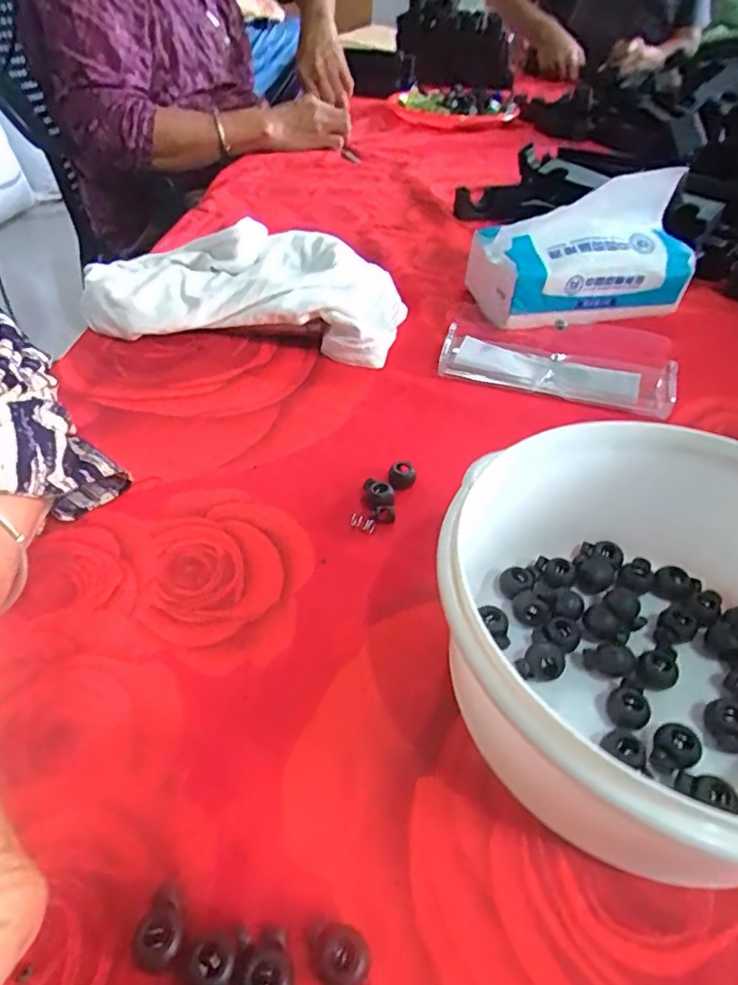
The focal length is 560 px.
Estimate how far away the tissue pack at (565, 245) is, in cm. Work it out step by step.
Edge pixels: (464, 282), (694, 254)
Real span ~ 18.8 cm
Span in the image = sqrt((694 - 464)**2 + (282 - 254)**2) = 232 px
Distance = focal length * real span / span in the image = 560 * 18.8 / 232 = 45.4 cm
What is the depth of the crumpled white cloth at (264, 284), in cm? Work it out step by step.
Edge pixels: (84, 271), (407, 309)
Real span ~ 24.9 cm
Span in the image = sqrt((407 - 84)**2 + (309 - 271)**2) = 325 px
Distance = focal length * real span / span in the image = 560 * 24.9 / 325 = 42.9 cm
